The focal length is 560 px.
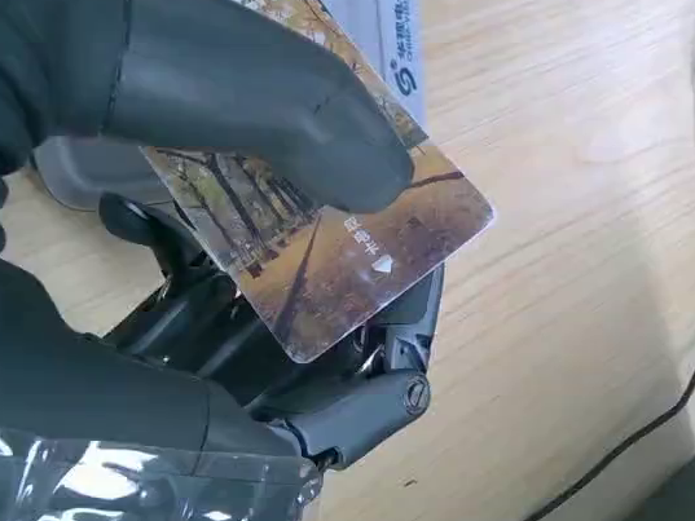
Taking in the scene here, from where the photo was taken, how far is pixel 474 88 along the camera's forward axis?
0.23 metres

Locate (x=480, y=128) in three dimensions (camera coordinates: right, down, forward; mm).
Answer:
(57, -56, 237)

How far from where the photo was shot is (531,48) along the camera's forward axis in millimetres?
242

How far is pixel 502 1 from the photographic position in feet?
0.76

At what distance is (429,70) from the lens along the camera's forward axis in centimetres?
22.2

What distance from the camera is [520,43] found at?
0.786ft

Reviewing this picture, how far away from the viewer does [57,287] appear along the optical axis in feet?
0.62

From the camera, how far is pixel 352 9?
0.672 ft

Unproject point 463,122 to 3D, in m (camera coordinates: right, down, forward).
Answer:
(0.049, -0.058, 0.233)

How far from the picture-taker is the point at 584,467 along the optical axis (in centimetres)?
31.0

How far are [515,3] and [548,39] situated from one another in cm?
2.3

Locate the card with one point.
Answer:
(355, 257)
